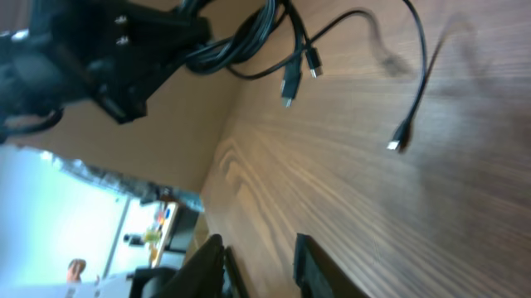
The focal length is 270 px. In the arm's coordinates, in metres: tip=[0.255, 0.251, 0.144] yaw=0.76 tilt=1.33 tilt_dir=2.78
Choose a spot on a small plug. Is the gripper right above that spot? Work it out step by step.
Small plug: pixel (312, 54)
Where the gripper would land: (497, 288)
Gap right in the picture ≈ -0.002 m
Gap up in the picture ≈ 0.151 m
Picture right, in the arm's axes = (cos(yaw), sin(yaw)) = (cos(0.76), sin(0.76)) = (0.725, 0.689)
Picture up, in the arm's axes = (-sin(yaw), cos(yaw)) = (-0.689, 0.725)
Move = gap right * picture right + gap up * picture up = -0.002 * (0.725, 0.689) + 0.151 * (-0.689, 0.725) = (-0.105, 0.108) m
Target = tip + move = (0.255, 0.251) + (-0.105, 0.108) = (0.150, 0.359) m
Distance to move = sqrt((-0.105)^2 + 0.108^2) = 0.151 m
Lined up (within 0.02 m)? 0.151 >= 0.02, so no
